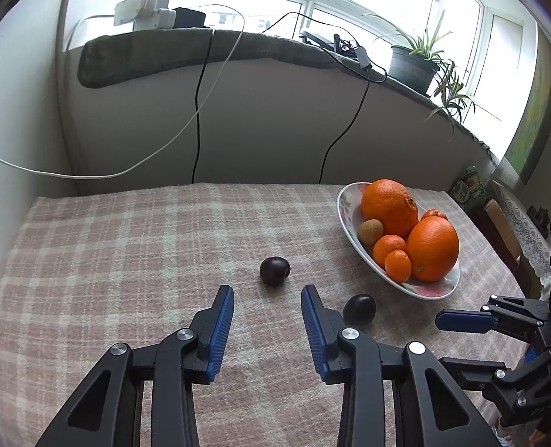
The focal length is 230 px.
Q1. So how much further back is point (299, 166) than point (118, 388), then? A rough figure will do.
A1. Taking point (118, 388) as the reference, point (299, 166) is farther away by 40 cm.

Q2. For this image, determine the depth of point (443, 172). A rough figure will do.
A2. Point (443, 172) appears at a camera distance of 63 cm.

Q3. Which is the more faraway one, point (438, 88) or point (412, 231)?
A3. Comparing point (438, 88) with point (412, 231), the object at greater depth is point (438, 88).

